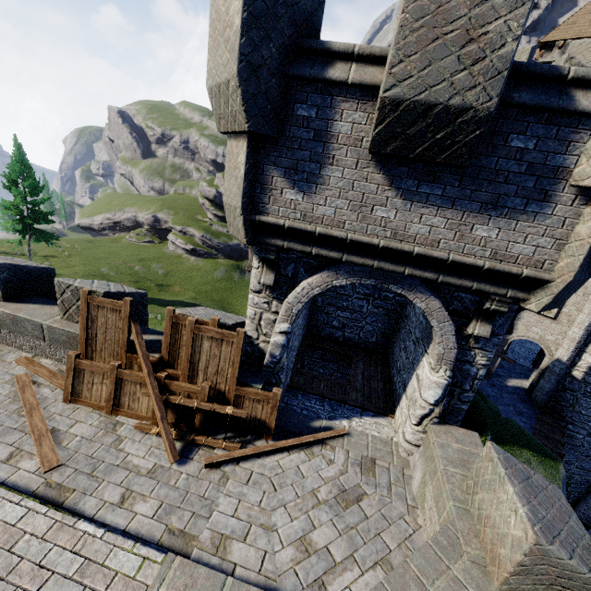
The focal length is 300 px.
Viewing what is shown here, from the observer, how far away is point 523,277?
14.6 ft

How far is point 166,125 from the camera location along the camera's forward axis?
77.8 m

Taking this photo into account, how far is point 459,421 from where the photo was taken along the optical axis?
6137mm

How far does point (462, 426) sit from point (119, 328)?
25.3 ft

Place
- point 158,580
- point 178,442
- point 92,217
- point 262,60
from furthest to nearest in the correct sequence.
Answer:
point 92,217, point 178,442, point 262,60, point 158,580

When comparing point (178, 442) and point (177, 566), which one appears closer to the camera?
point (177, 566)

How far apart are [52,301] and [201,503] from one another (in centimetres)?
660

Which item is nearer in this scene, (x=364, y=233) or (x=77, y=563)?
(x=77, y=563)

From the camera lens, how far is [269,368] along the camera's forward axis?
6355mm

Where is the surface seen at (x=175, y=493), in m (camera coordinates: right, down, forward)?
(-1.99, 3.29, 4.91)

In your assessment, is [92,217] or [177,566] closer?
[177,566]

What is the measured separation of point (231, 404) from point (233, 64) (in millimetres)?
5793

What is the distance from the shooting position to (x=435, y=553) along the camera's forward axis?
3.78m

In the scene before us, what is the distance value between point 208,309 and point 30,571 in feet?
16.6

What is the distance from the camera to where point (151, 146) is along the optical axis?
78.2m

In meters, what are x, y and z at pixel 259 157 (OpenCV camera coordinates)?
(-0.57, -2.23, 4.77)

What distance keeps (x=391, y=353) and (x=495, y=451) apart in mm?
5662

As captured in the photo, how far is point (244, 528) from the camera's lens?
460 cm

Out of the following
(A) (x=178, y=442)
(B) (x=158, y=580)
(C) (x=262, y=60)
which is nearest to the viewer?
(B) (x=158, y=580)

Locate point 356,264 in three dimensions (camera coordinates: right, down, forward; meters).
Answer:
(1.06, -0.53, 5.09)

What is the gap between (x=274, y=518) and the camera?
480 centimetres

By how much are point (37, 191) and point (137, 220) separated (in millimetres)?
31661

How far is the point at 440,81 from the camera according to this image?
11.5 ft
